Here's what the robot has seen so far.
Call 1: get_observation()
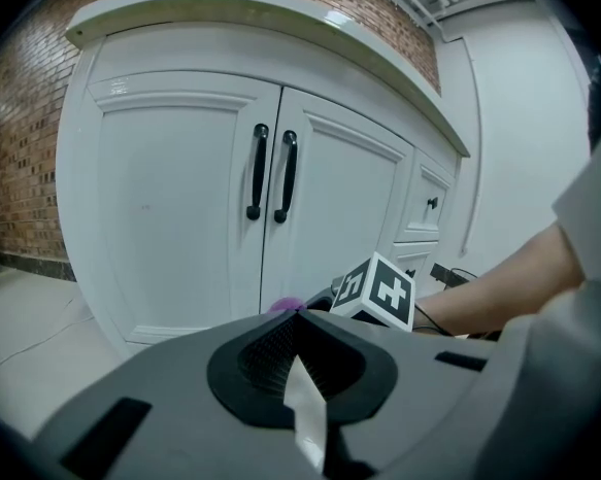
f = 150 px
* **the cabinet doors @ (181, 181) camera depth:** 6.1 inches
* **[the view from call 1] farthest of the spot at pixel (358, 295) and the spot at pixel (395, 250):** The spot at pixel (395, 250)
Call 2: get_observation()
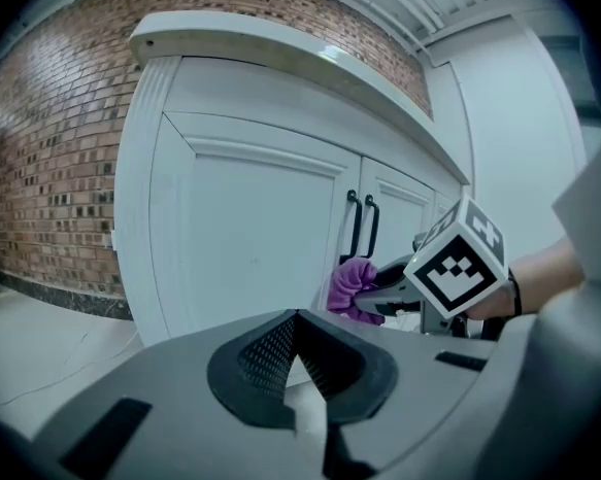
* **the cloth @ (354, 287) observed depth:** 8.7 inches
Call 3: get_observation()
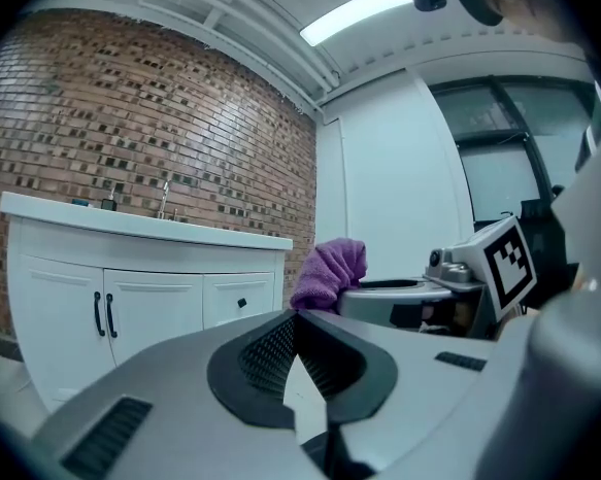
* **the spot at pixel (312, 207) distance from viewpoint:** 65.8 inches
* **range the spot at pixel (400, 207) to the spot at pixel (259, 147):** 50.6 inches
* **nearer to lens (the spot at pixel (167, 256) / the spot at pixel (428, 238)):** The spot at pixel (167, 256)
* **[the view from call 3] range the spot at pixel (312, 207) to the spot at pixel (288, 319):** 64.3 inches
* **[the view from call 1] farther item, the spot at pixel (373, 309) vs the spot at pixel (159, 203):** The spot at pixel (159, 203)
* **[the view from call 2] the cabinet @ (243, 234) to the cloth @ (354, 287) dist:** 6.8 inches
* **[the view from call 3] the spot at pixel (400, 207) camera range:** 46.6 inches
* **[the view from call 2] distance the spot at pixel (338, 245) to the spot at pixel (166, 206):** 9.5 inches
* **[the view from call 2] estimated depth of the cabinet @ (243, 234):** 7.3 inches
